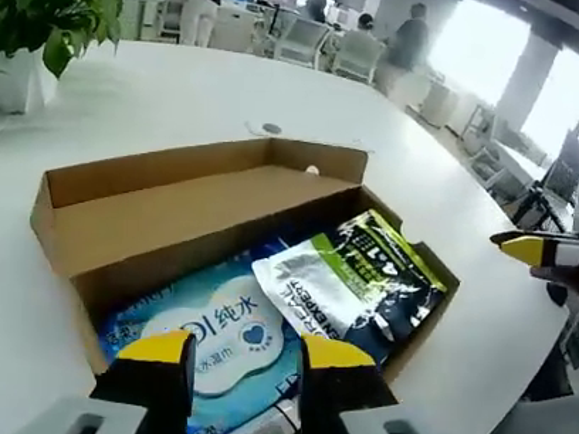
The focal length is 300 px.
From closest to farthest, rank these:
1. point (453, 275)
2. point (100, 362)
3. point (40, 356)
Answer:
point (100, 362) → point (40, 356) → point (453, 275)

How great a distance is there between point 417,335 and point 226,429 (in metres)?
0.163

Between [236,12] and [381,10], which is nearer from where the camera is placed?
[236,12]

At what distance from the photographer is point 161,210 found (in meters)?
0.242

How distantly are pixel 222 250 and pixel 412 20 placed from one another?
328.0cm

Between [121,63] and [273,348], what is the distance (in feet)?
2.449

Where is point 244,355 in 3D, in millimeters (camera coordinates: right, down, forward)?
(-29, 97, 192)

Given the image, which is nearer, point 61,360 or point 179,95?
point 61,360

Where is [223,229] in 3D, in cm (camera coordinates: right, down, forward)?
(-4.7, 0.9, 21.0)

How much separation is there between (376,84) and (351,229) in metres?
3.342

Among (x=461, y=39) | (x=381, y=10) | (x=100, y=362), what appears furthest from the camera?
(x=381, y=10)

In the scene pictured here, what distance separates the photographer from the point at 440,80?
3.693 m

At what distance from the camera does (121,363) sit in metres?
0.074

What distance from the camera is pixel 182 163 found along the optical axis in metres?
0.328

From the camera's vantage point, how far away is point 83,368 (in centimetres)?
16.9

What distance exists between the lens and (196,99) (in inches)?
21.68

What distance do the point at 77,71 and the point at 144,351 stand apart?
2.352 ft

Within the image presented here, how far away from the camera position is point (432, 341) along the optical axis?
31.2 cm

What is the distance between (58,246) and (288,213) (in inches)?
7.31

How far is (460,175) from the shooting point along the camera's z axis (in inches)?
30.65

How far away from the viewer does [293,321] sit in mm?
202

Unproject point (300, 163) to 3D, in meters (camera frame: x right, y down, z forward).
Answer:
(0.015, -0.069, 0.387)

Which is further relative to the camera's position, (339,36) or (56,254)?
(339,36)
